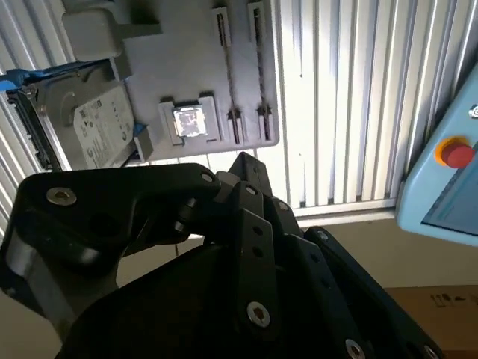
Estimate where the processor chip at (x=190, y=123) is relative to the camera in 3D, returning x, y, z in cm with axes x right, y down, z forward.
=> (-5.7, -6.5, 34.6)
In the camera's frame, with x right, y down, z forward, what is the (x, y, z) position of the hard drive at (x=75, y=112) in cm?
=> (-13.4, -5.5, 24.2)
